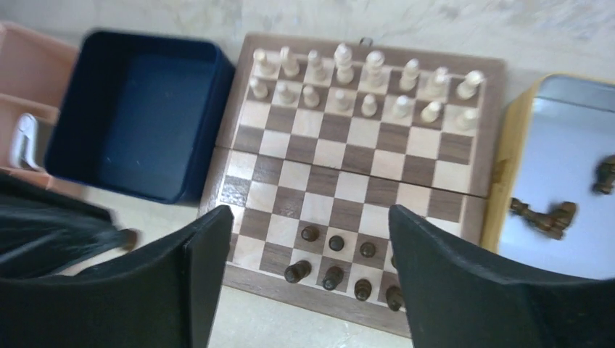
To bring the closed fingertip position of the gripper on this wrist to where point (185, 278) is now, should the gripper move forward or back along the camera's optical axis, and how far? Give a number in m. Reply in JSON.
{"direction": "back", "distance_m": 0.055}

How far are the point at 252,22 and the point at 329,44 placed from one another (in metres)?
0.122

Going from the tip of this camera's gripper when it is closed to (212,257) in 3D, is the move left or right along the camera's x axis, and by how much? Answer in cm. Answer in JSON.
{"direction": "left", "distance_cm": 3.7}

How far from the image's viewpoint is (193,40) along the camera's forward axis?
34.3cm

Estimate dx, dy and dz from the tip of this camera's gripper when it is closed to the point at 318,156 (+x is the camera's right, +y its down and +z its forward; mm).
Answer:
(6, -39, 184)

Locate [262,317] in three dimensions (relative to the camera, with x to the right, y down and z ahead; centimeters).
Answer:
(-5.6, 15.2, 34.3)

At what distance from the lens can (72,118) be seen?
0.376 meters

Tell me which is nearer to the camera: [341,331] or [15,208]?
[15,208]

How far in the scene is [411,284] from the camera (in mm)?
115

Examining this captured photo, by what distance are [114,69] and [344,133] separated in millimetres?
323

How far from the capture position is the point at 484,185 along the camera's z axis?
30.0 cm

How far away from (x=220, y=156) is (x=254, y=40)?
14.3 centimetres

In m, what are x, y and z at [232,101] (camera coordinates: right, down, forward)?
(-0.093, -0.089, 0.361)

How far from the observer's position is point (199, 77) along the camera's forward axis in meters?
0.401

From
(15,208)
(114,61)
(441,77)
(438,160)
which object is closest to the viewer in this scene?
(15,208)

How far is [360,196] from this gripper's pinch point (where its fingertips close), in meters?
0.177

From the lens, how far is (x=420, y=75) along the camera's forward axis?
1.073 feet

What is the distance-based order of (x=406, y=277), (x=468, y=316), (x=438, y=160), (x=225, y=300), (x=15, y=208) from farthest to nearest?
(x=225, y=300), (x=438, y=160), (x=15, y=208), (x=406, y=277), (x=468, y=316)

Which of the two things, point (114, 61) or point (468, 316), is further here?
point (114, 61)

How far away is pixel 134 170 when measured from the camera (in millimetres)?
397

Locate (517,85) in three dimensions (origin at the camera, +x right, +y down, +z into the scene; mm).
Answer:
(219, -100, 334)

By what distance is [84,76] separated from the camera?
38.0cm

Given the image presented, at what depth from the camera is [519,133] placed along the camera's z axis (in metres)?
0.279

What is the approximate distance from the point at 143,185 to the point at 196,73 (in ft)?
0.516

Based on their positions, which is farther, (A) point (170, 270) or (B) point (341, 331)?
(B) point (341, 331)

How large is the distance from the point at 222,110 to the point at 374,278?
0.246 metres

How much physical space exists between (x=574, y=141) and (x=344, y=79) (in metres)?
0.241
